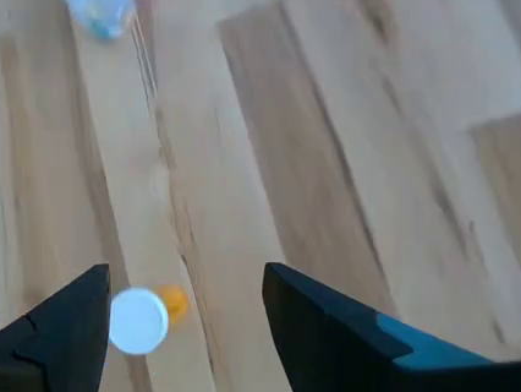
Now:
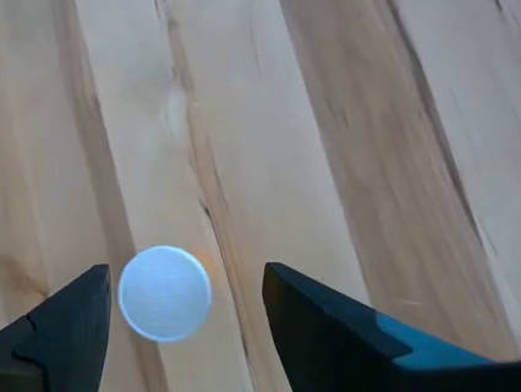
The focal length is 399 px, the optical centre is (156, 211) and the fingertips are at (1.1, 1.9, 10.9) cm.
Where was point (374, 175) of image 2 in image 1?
[309, 232]
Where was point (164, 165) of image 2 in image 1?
[152, 224]
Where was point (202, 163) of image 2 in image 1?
[180, 223]
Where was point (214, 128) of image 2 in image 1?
[190, 193]
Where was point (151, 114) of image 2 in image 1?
[143, 186]
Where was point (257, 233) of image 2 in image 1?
[220, 276]
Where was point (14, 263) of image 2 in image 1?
[39, 294]
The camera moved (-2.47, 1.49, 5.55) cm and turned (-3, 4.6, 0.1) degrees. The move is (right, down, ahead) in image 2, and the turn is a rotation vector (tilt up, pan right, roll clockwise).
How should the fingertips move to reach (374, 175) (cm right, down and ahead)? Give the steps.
In image 1: (309, 232)
Lens distortion: small
Without the rotation = (309, 232) rotated by (3, -4.6, -0.1) degrees = (273, 211)
Shift in x = 273 - 374 = -101 px
Pixels from centre = 273 - 156 = 117 px
Depth = (focal length × move right - pixels from centre × move ahead) / shift = (399 × (-2.47) - 117 × 5.55) / (-101) = (-985.53 - 649.35) / (-101) = -1634.88 / (-101) = 16.2 cm
Right of the camera = (x - centre x) × depth / focal length = (374 - 156) × 16.2 / 399 = 8.9 cm
Down from the camera = (y - centre y) × depth / focal length = (175 - 211) × 16.2 / 399 = -1.5 cm
From the fingertips = (right, down, depth) - fingertips = (8.9, -1.5, 16.2) - (1.1, 1.9, 10.9) = (7.8, -3.4, 5.3) cm
Between the fingers? no
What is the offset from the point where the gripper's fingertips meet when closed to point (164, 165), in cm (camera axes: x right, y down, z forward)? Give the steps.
In image 1: (152, 224)
Lens distortion: small
Without the rotation = (152, 224) rotated by (3, -4.6, -0.1) degrees = (120, 203)
Shift in x = 120 - 164 = -44 px
Pixels from centre = 120 - 156 = -36 px
Depth = (focal length × move right - pixels from centre × move ahead) / shift = (399 × (-2.47) - (-36) × 5.55) / (-44) = (-985.53 - (-199.8)) / (-44) = -785.73 / (-44) = 17.9 cm
Right of the camera = (x - centre x) × depth / focal length = (164 - 156) × 17.9 / 399 = 0.4 cm
Down from the camera = (y - centre y) × depth / focal length = (165 - 211) × 17.9 / 399 = -2.1 cm
From the fingertips = (right, down, depth) - fingertips = (0.4, -2.1, 17.9) - (1.1, 1.9, 10.9) = (-0.7, -4.0, 7.0) cm
Between the fingers? no
